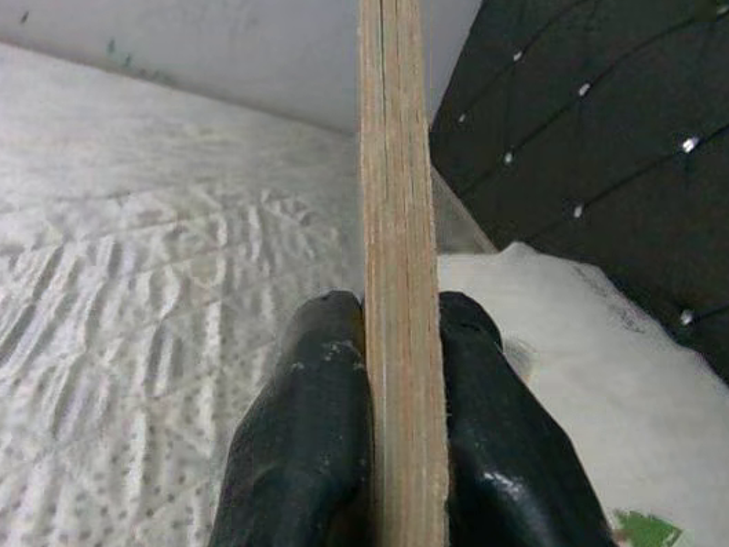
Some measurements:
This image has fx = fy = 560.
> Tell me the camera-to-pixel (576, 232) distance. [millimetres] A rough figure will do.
970 millimetres
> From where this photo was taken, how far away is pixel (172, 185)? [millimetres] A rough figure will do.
963 millimetres
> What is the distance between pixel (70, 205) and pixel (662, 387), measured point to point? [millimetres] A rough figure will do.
796 millimetres
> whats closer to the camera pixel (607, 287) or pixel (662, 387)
Pixel (662, 387)
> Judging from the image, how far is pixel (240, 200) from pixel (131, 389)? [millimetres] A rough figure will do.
496 millimetres
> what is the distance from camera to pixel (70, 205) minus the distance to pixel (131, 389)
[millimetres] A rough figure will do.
240 millimetres
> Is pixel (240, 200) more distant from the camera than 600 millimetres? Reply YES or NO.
YES
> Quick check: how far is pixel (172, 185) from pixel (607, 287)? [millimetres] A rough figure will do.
708 millimetres
